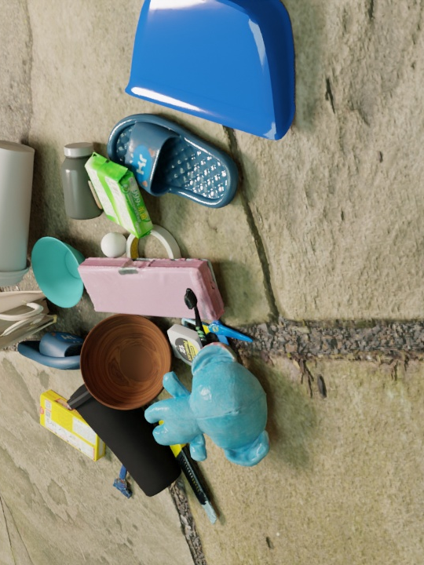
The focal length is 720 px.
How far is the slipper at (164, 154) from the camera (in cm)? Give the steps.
Edge pixels: (113, 128), (231, 200)
Physical span across the line of sight ≈ 18.5 cm
Apparent span = √((231 - 113)² + (200 - 128)²) = 138 px
Distance = focal length × physical span / apparent span = 720 × 18.5 / 138 = 96.5 cm
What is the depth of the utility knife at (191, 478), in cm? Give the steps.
Edge pixels: (176, 444), (216, 522)
Physical span across the line of sight ≈ 14.3 cm
Apparent span = √((216 - 176)² + (522 - 444)²) = 88 px
Distance = focal length × physical span / apparent span = 720 × 14.3 / 88 = 117.0 cm
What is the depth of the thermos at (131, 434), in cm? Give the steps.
Edge pixels: (83, 385), (167, 487)
Physical span across the line of sight ≈ 22.1 cm
Apparent span = √((167 - 83)² + (487 - 385)²) = 132 px
Distance = focal length × physical span / apparent span = 720 × 22.1 / 132 = 120.5 cm
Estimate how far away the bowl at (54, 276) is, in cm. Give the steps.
Edge pixels: (58, 239), (58, 306)
Physical span across the line of sight ≈ 11.1 cm
Apparent span = 306 - 239 = 67 px
Distance = focal length × physical span / apparent span = 720 × 11.1 / 67 = 119.3 cm
